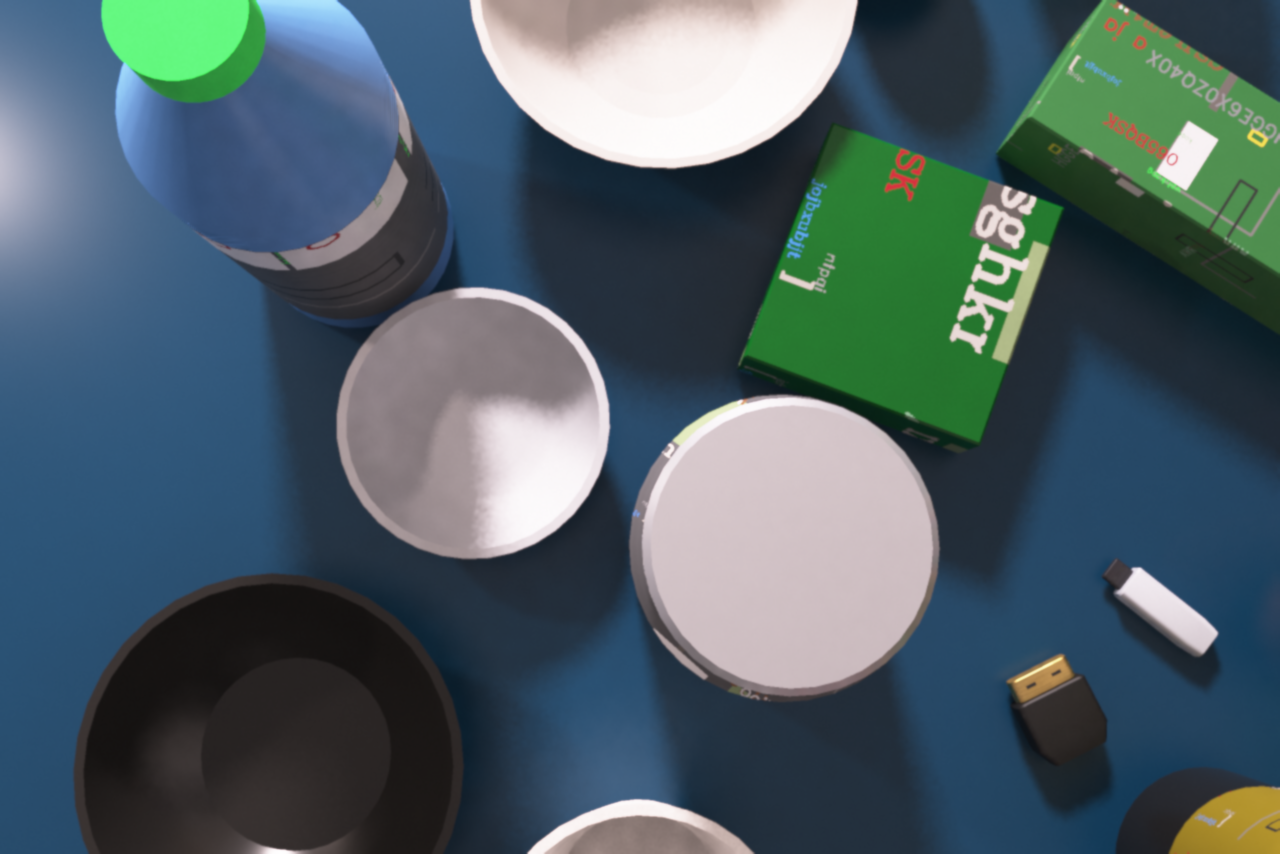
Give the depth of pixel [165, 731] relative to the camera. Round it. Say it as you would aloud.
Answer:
forty-two centimetres
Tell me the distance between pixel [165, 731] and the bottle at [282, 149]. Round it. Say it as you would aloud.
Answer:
twenty-one centimetres
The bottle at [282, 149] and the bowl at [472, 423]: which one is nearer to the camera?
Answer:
the bottle
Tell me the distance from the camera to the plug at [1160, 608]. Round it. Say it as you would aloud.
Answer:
forty-three centimetres
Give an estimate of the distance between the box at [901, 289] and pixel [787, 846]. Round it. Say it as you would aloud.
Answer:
eighteen centimetres
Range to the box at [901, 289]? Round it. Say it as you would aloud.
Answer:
forty-two centimetres
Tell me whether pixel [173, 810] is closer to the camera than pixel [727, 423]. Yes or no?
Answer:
no
